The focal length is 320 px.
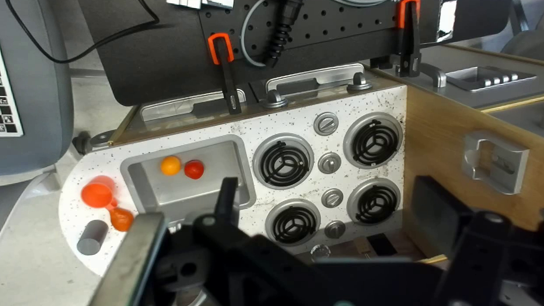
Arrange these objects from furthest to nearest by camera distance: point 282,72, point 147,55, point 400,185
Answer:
point 400,185, point 282,72, point 147,55

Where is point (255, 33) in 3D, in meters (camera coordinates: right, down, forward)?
(-0.024, -0.170, 0.456)

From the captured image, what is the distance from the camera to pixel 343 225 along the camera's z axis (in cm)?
77.7

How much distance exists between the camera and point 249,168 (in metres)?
0.656

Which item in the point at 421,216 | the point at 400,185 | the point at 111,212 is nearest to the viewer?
the point at 421,216

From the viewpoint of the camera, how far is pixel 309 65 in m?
0.495

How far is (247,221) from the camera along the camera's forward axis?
717 millimetres

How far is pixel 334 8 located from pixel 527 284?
1.435ft

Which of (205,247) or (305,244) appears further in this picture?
(305,244)

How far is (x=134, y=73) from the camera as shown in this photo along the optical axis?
0.447m

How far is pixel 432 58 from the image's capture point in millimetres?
764

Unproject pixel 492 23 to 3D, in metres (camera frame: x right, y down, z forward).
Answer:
(0.374, -0.220, 0.545)

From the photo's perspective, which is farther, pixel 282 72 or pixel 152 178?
pixel 152 178

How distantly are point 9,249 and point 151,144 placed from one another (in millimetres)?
1140

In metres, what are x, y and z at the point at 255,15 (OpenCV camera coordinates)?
(-0.023, -0.191, 0.446)

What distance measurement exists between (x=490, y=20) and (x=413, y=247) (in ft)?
1.652

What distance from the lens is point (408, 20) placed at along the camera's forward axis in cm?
47.5

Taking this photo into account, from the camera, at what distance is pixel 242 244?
9.4 centimetres

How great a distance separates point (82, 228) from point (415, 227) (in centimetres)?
75.6

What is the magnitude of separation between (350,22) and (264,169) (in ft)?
1.046

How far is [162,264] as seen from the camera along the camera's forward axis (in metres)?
0.101

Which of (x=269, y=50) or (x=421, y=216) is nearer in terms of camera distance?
(x=421, y=216)

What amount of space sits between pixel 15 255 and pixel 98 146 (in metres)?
1.079
